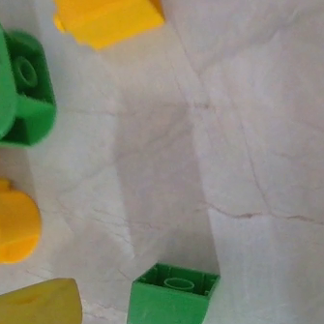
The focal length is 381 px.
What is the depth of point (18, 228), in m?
0.17
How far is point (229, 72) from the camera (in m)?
0.18
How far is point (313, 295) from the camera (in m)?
0.17
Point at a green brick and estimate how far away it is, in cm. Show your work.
Location: (168, 308)
Edges: (129, 308), (202, 323)
Apparent size = √((202 - 129)² + (323 - 308)²) = 75 px
Actual size ≈ 2.9 cm
Depth = focal length × actual size / apparent size = 381 × 2.9 / 75 = 14.7 cm
